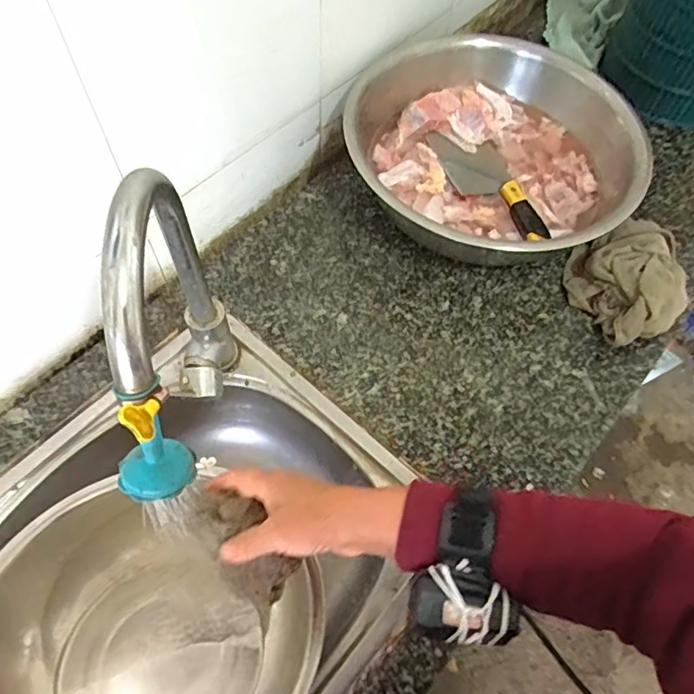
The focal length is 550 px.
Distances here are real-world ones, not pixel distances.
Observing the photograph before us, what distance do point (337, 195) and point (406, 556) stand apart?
21.82 inches

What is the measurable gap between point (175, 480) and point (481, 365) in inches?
16.20

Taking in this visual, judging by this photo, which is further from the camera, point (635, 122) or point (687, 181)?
point (687, 181)

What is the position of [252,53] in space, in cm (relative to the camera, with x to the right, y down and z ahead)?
(-10.6, -32.8, 61.4)

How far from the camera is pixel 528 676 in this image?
1.17 m

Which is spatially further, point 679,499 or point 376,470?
point 679,499

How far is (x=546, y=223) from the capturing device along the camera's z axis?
2.403ft

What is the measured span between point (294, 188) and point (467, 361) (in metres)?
0.37

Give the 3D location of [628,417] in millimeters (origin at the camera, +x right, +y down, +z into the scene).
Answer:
(747, 186, 1460)

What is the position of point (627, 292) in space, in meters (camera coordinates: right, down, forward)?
(0.339, -0.066, 0.665)

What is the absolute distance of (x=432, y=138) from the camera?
807 mm

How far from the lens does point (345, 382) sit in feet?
2.13

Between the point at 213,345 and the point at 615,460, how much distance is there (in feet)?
4.02

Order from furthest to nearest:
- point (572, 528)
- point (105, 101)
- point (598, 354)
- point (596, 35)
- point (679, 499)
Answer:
point (679, 499) > point (596, 35) > point (598, 354) > point (105, 101) > point (572, 528)

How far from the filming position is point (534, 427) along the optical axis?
632 mm

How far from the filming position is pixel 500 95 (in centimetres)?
82.8

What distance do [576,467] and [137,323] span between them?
49.9cm

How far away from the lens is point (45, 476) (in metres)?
0.58

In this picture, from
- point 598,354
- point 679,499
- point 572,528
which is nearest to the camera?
point 572,528

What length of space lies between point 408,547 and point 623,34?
954 millimetres

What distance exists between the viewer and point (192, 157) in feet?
2.08

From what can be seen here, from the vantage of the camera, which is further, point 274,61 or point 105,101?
point 274,61

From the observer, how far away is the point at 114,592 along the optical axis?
0.53 m
